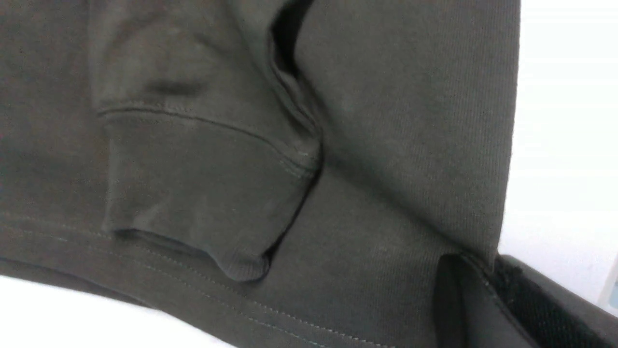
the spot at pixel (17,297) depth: 0.213 metres
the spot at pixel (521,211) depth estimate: 0.202 metres
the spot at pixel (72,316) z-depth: 0.213 metres
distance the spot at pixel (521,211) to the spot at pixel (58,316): 0.226 metres
